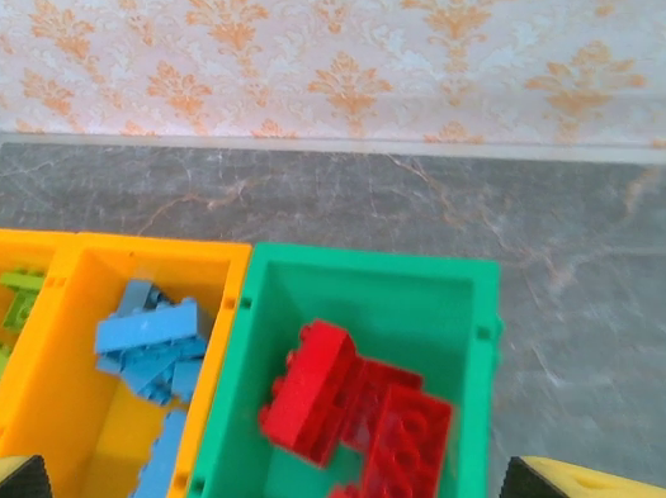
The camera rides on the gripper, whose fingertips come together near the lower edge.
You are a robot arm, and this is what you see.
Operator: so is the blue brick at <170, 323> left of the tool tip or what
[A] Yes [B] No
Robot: A
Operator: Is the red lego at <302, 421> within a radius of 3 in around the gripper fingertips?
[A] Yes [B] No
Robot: B
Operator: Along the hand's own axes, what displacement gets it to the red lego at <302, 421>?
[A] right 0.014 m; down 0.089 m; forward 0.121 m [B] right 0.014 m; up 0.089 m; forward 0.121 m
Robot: A
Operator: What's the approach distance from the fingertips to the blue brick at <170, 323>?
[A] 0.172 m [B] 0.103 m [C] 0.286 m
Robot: A
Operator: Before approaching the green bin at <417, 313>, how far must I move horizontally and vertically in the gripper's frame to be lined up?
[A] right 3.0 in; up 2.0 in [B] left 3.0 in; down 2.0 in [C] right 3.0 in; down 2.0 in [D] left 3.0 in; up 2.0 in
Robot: C
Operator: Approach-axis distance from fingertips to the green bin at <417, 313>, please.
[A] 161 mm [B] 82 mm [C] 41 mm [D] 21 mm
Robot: A
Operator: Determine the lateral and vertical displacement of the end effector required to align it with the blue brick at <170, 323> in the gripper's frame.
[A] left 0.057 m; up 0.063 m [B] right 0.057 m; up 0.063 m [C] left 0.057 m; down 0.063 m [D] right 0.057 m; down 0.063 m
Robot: C
